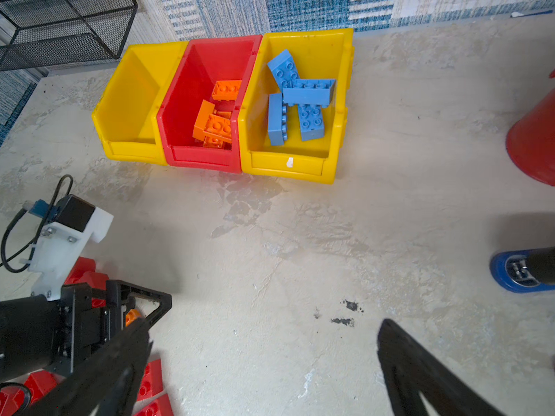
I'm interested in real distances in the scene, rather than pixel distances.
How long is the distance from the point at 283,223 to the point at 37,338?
25.0 cm

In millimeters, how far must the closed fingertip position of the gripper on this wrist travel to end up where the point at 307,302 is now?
188

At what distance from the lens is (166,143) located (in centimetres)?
32.0

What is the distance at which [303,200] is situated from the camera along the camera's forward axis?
12.35 inches

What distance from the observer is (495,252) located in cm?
25.9

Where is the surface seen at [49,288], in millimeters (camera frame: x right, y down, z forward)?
(-204, 68, 197)

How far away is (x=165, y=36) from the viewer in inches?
18.69

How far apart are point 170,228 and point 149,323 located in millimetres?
131

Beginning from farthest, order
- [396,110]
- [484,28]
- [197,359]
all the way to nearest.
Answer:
[484,28] > [396,110] > [197,359]

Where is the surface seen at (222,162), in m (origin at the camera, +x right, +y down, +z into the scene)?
(-0.076, -0.058, 0.316)

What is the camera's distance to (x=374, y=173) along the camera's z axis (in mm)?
310

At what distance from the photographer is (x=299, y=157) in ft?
0.935

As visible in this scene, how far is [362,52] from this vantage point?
1.256 ft

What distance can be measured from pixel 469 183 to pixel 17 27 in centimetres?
87.8

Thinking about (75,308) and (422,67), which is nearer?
(75,308)

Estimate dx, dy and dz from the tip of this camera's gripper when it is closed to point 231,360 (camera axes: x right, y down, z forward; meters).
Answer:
(-0.045, 0.111, 0.169)

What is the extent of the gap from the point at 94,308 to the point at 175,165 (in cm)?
20.1

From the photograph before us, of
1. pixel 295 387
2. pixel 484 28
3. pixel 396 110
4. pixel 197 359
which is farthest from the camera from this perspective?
pixel 484 28

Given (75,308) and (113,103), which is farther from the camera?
(113,103)

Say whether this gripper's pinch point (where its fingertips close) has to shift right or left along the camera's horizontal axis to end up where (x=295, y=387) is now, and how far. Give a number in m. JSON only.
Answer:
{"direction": "right", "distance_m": 0.024}

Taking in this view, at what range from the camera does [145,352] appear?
0.091 m

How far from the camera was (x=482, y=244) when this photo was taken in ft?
0.863

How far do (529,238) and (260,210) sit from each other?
0.290 m

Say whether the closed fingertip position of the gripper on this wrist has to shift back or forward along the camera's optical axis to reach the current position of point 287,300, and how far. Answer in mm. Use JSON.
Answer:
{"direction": "forward", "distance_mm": 180}

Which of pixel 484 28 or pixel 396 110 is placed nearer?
pixel 396 110

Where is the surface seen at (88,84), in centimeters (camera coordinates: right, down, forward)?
(-43.1, -26.3, 50.1)

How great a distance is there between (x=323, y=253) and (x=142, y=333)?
225 mm
